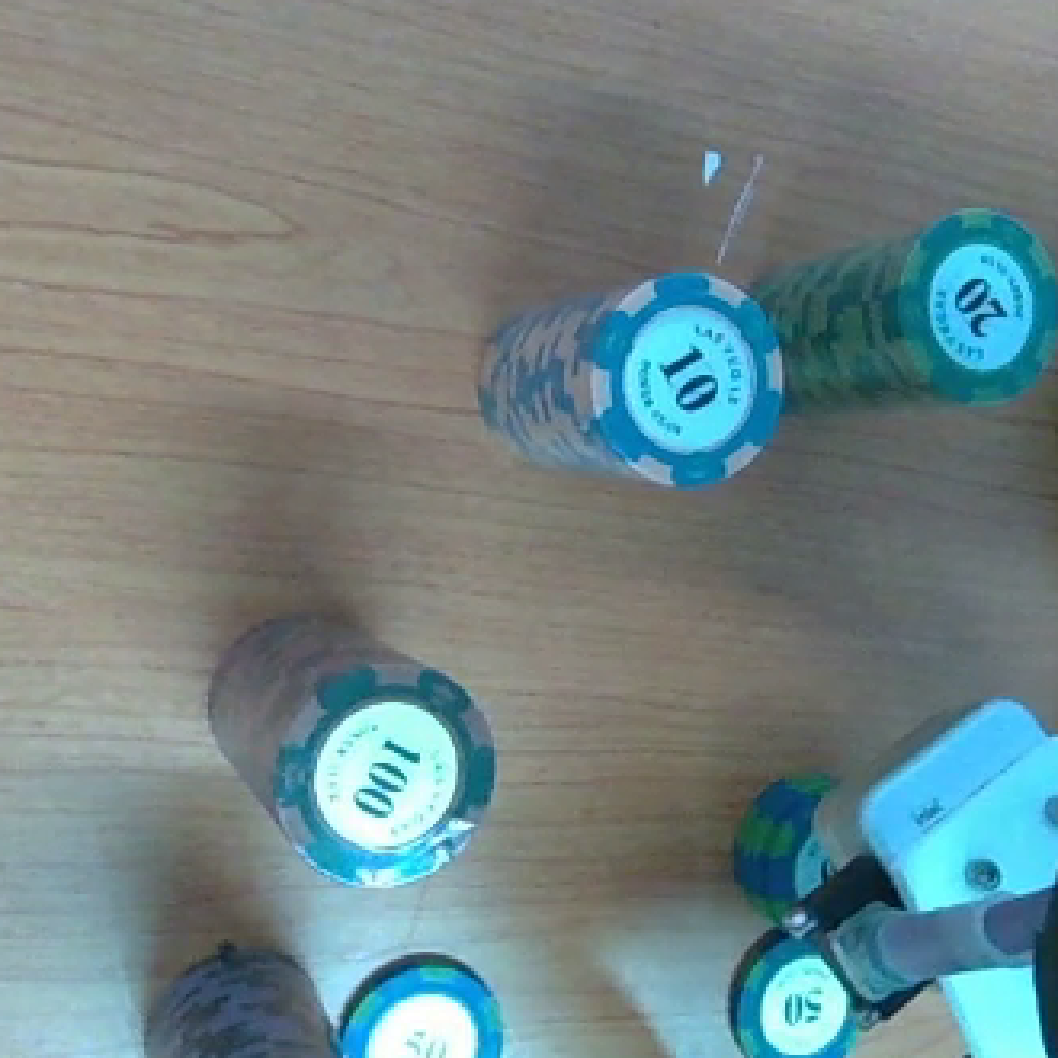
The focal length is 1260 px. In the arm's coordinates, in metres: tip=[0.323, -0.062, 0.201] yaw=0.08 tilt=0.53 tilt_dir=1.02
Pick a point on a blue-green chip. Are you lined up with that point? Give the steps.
Blue-green chip: pixel (424, 1033)
Where the gripper would land: (188, 619)
Offset right in the image ≈ 0.052 m
Offset up in the image ≈ -0.098 m
Image right, in the arm's axes = (cos(yaw), sin(yaw)) = (cos(0.08), sin(0.08)) = (0.997, 0.080)
Image up, in the arm's axes = (-sin(yaw), cos(yaw)) = (-0.080, 0.997)
Move = offset right × image right + offset up × image up = 0.052 × (0.997, 0.080) + (-0.098) × (-0.080, 0.997) = (0.060, -0.094) m
New position = tip + move = (0.323, -0.062) + (0.060, -0.094) = (0.383, -0.156) m
Distance to move = √(0.060² + (-0.094)²) = 0.112 m
Lined up (within 0.02 m)? 0.112 ≥ 0.02, so no
